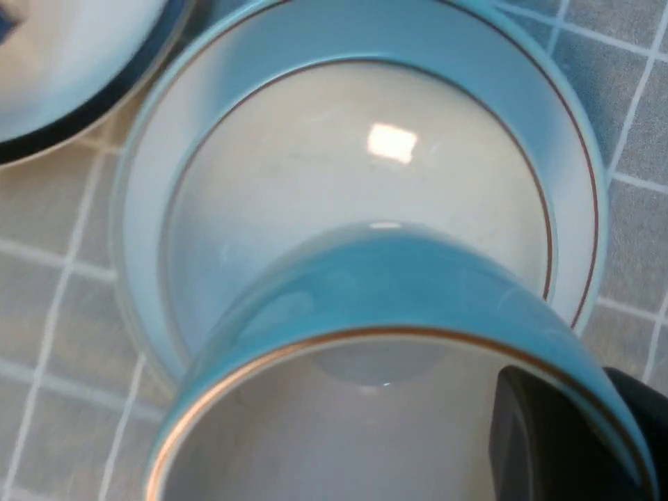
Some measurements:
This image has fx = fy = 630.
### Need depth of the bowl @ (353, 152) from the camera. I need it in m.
around 0.241 meters

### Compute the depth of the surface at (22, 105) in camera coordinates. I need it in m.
around 0.233 meters

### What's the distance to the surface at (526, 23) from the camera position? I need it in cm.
around 24.7 centimeters

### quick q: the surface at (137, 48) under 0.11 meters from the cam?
no

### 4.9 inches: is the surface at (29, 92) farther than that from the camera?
yes

